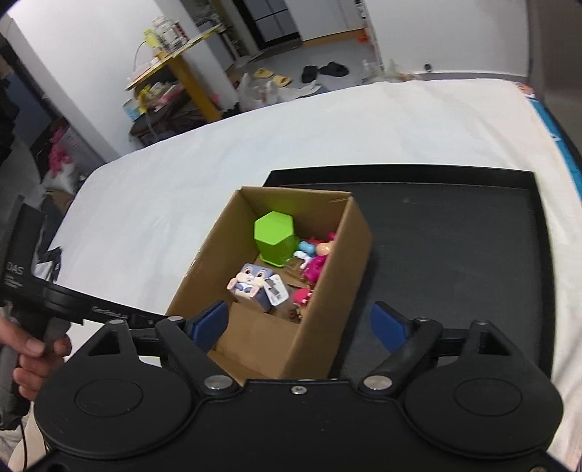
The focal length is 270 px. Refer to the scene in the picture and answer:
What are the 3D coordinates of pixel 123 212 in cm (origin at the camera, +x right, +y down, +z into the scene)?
(-52.1, -8.7, 67.6)

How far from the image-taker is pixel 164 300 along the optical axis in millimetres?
417

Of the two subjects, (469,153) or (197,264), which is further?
(469,153)

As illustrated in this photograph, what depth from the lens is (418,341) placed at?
77 millimetres

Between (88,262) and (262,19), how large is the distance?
310.6 centimetres

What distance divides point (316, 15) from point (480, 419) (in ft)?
9.176

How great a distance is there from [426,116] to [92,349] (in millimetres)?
553

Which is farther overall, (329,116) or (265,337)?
(329,116)

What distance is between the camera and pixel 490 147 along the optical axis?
0.343 metres

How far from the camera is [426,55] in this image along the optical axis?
1086 millimetres

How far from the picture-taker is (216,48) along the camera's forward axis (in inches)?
89.62

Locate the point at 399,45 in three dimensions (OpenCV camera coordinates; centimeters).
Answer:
(53.1, -104.4, 109.2)

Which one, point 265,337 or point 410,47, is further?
point 410,47

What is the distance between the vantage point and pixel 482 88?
41.5 cm

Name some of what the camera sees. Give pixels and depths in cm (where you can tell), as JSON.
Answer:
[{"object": "white cloth-covered table", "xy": [181, 181], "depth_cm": 62.2}, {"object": "pink doll", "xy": [316, 263]}, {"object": "rabbit cube", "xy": [251, 281], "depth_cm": 30.1}, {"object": "open cardboard box", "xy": [327, 305], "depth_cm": 22.5}, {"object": "yellow-legged table", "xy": [189, 80], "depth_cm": 109.1}, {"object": "black tray", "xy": [454, 247], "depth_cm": 28.7}]

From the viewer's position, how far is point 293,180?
44.1 centimetres

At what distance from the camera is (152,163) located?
2.543 feet

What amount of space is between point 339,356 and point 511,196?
1.003 feet
